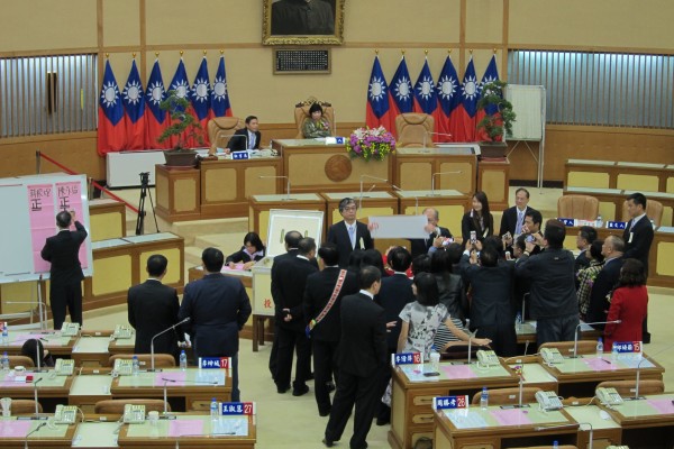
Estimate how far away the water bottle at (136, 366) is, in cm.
829.7
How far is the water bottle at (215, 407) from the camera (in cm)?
741.8
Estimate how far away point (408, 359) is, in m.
8.492
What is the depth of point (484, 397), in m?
7.637
